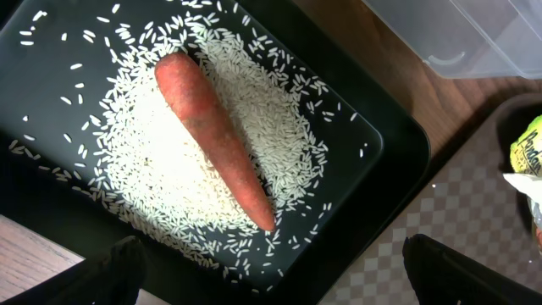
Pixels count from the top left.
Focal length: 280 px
To slide the carrot away from the yellow-green wrapper, which way should I push it, left or right, from the camera's view?
A: right B: left
B
Looking at the front of a transparency of this image, is the yellow-green wrapper on the right or left of the carrot?
A: right B: left
A
